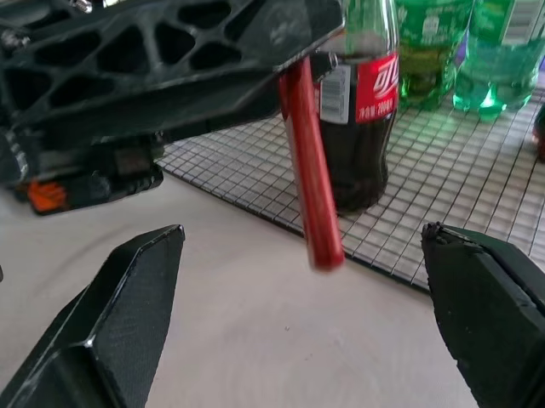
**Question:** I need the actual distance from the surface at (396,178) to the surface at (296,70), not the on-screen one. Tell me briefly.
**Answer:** About 0.210 meters, straight-line.

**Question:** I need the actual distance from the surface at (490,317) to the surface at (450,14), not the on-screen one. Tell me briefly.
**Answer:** About 0.263 meters, straight-line.

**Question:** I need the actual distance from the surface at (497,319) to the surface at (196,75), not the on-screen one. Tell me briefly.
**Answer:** About 0.076 meters, straight-line.

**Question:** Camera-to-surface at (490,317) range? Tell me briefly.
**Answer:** That's 0.066 meters.

